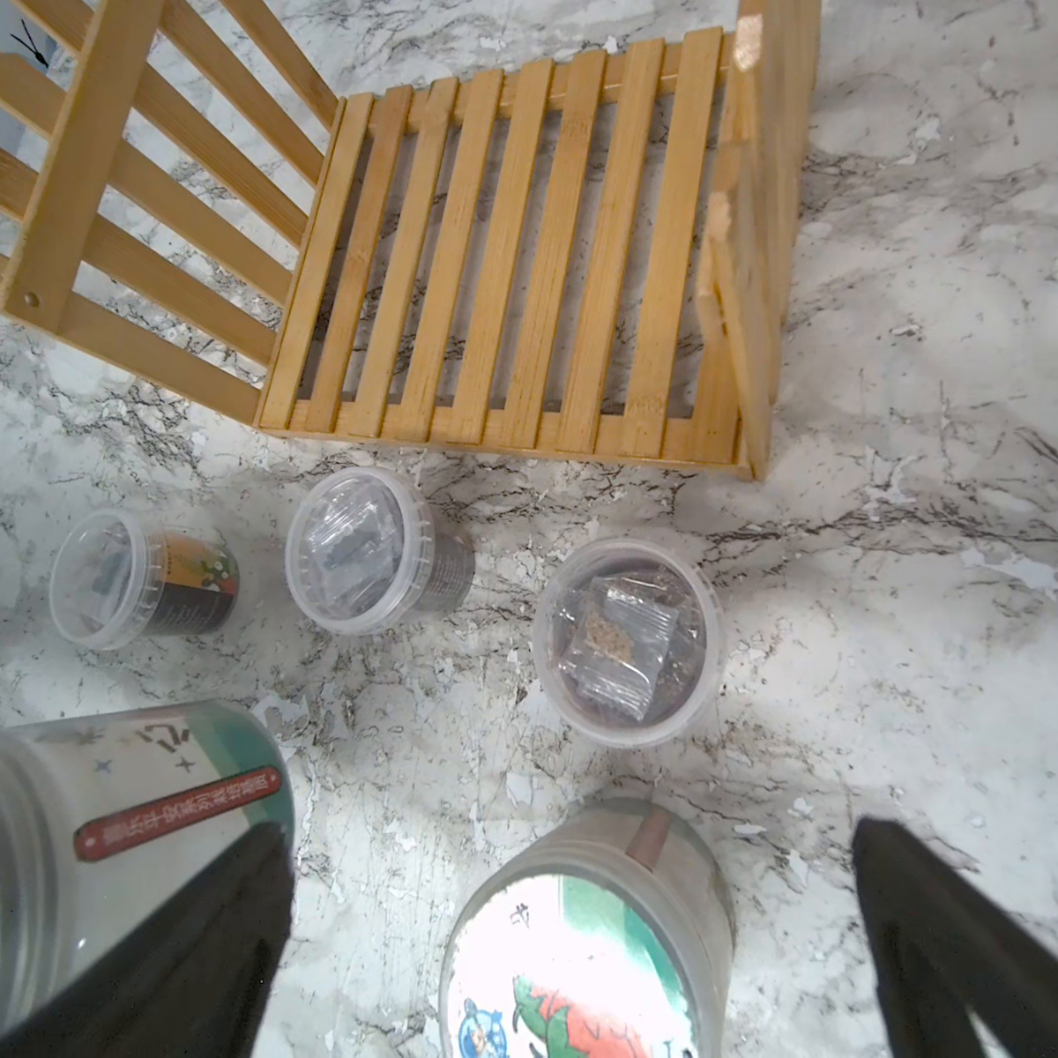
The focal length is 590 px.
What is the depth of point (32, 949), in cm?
12.8
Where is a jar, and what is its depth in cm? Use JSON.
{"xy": [16, 843], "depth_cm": 13.2}
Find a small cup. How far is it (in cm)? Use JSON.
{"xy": [380, 560], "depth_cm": 25.4}
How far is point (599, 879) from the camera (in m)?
0.174
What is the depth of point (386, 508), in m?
0.256
